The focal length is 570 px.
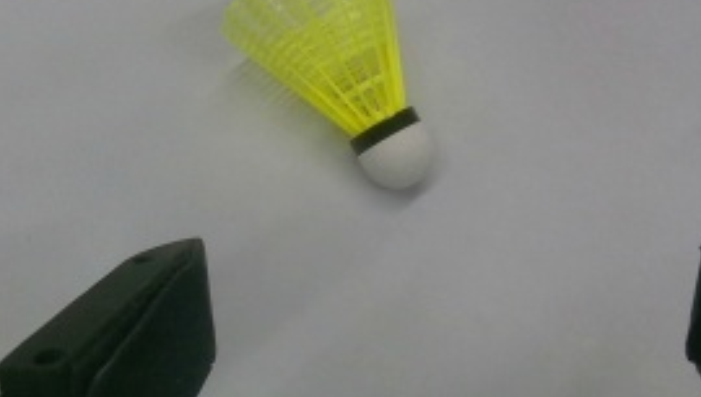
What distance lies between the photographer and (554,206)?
22.2 cm

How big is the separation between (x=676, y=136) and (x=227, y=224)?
0.662 feet

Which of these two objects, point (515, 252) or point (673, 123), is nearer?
point (515, 252)

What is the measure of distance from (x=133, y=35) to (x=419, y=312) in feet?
0.493

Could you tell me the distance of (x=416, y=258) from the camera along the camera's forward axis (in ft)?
0.665

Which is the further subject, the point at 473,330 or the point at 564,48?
the point at 564,48

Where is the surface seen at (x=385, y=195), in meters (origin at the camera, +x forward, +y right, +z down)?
(0.212, 0.014, -0.001)

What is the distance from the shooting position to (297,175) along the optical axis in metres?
0.210

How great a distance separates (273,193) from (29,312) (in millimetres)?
84

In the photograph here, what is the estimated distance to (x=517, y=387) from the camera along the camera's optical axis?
18.7cm

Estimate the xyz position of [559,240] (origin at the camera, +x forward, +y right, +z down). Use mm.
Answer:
(215, 82, 16)

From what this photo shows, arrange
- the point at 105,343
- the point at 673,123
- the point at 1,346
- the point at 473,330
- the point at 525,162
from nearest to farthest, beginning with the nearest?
1. the point at 105,343
2. the point at 1,346
3. the point at 473,330
4. the point at 525,162
5. the point at 673,123

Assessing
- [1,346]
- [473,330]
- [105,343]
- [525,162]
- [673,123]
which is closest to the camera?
[105,343]

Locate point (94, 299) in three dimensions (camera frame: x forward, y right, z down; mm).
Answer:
(78, -34, 14)

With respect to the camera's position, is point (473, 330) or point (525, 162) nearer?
point (473, 330)

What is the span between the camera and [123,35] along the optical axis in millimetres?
224

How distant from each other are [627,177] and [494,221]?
68mm

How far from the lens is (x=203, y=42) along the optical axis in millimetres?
229

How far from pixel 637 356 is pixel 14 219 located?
0.220 meters

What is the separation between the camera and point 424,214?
21.1 cm

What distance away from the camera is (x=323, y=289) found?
192mm

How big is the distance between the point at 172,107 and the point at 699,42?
0.256m

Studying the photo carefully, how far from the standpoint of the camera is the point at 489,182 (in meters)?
0.222
